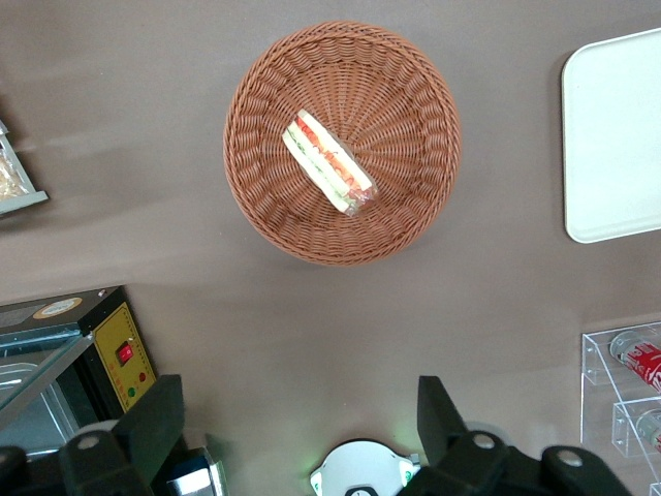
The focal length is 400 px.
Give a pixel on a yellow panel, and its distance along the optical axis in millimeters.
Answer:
[114, 351], 555 millimeters

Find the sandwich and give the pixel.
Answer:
(327, 163)

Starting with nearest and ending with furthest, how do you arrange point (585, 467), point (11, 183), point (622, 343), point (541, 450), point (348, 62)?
point (585, 467), point (348, 62), point (11, 183), point (622, 343), point (541, 450)

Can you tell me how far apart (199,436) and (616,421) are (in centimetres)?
72.8

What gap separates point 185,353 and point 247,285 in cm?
16.5

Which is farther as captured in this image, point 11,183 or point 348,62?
point 11,183

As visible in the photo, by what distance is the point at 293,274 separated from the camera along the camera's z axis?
1.995ft

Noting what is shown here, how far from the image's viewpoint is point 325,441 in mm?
716

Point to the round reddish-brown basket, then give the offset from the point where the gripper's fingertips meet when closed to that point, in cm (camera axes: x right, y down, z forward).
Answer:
(413, 206), offset (12.0, -11.6, 37.6)

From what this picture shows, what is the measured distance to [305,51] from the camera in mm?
471

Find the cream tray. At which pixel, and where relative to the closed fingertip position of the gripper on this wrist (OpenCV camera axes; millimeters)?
[615,135], offset (393, -211, 374)

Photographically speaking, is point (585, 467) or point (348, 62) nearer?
point (585, 467)

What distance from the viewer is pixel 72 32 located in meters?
0.500

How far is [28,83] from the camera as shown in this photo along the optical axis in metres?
0.519

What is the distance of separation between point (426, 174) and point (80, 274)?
1.750 feet

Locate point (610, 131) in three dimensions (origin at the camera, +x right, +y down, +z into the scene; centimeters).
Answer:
(37.4, -16.4, 53.6)

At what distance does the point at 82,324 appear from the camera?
503 mm

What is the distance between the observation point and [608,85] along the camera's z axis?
517 millimetres

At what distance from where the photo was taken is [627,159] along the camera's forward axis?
0.548 m

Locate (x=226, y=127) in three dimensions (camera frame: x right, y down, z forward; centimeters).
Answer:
(-12.9, -15.3, 48.5)

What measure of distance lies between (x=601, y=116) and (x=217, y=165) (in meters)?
0.521
